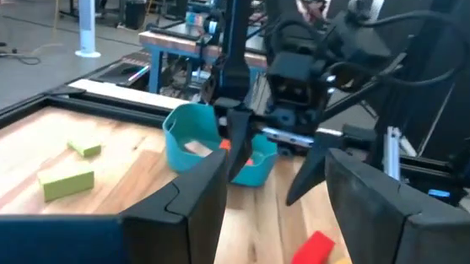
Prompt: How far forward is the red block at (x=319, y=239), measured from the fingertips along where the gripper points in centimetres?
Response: 18.2

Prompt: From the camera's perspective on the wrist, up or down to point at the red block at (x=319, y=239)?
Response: down

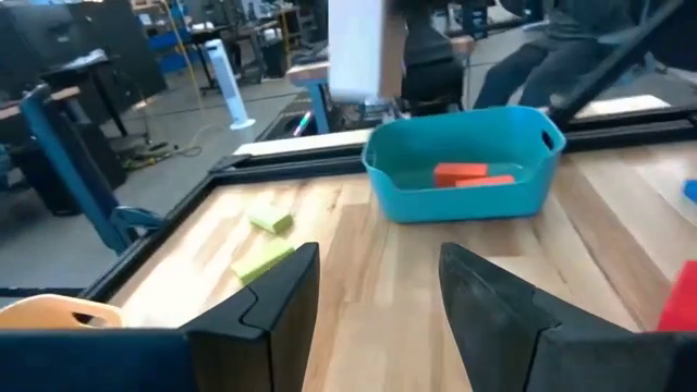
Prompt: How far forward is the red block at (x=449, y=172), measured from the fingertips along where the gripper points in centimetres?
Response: 31.8

